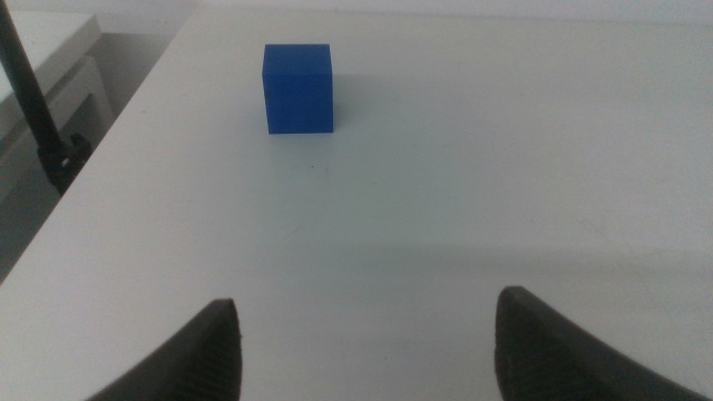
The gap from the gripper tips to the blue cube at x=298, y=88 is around 28 cm.
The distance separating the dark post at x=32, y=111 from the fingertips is 44 cm.
